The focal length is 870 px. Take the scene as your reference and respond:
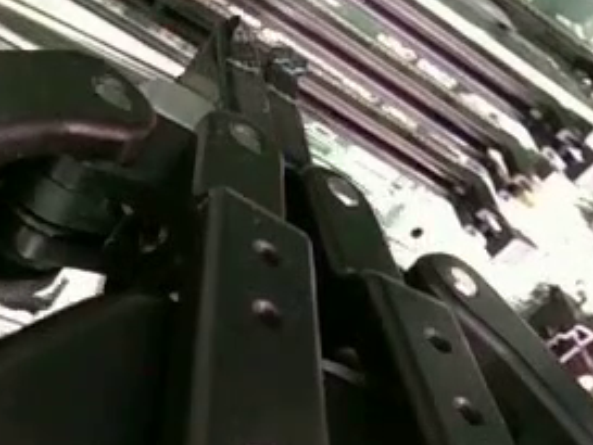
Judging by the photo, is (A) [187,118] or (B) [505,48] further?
(B) [505,48]

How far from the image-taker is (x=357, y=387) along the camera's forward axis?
0.339 ft

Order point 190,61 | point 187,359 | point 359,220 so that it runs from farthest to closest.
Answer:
1. point 190,61
2. point 359,220
3. point 187,359

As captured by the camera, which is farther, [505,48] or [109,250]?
[505,48]

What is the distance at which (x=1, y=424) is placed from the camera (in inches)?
2.71

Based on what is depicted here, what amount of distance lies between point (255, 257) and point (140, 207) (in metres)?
0.025

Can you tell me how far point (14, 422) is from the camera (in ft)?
0.229

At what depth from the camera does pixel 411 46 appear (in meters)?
0.162

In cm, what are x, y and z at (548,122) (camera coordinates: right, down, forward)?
(4.5, -1.8, 16.6)

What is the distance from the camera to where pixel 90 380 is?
7.9 cm

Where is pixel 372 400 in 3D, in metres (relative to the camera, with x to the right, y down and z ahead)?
(0.009, 0.021, 0.102)

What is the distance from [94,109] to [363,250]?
1.67 inches

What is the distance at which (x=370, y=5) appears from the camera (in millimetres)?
157

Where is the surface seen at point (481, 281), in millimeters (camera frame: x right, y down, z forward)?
(28, 9, 139)

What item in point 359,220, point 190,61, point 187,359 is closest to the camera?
point 187,359

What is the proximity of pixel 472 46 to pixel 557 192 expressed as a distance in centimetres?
3.1

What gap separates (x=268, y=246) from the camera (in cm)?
10.2

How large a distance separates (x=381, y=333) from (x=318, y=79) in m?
0.071

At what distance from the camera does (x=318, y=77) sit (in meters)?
0.164

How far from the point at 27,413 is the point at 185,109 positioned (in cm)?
7.6

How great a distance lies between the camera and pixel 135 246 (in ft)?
0.388

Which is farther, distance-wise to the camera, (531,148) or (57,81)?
(531,148)
